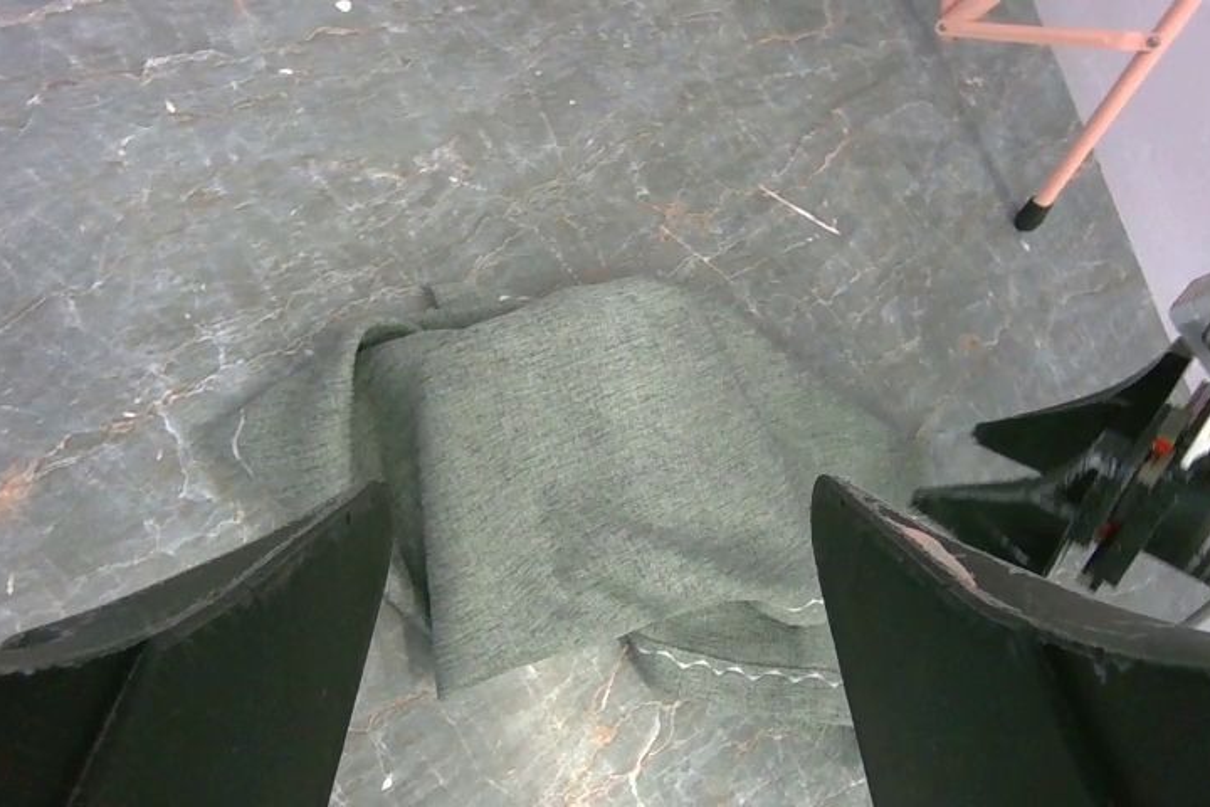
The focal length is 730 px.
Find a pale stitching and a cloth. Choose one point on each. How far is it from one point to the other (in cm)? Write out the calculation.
Pale stitching: pixel (767, 673), depth ≈ 38.8 cm
Cloth: pixel (594, 432), depth ≈ 35.6 cm
Offset across the image ≈ 15.9 cm
Depth offset = 38.8 - 35.6 = 3.2 cm
Straight-line distance = sqrt(offset across the image^2 + depth offset^2) = sqrt(15.9^2 + 3.2^2) = 16.2 cm
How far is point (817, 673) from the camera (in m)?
0.395
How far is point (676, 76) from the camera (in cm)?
48.1
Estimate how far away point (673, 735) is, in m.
0.386
